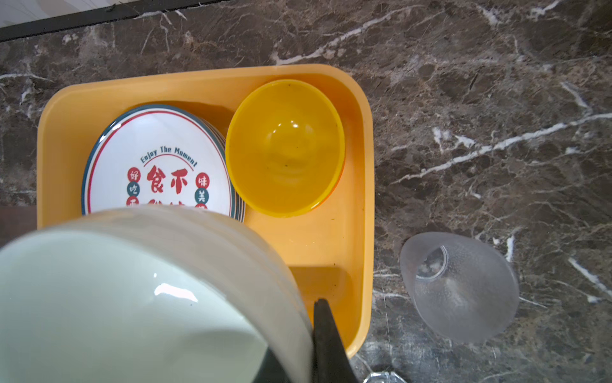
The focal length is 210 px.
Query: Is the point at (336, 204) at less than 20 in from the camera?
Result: yes
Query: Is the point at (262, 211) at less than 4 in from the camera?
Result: no
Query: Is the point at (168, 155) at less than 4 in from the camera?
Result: no
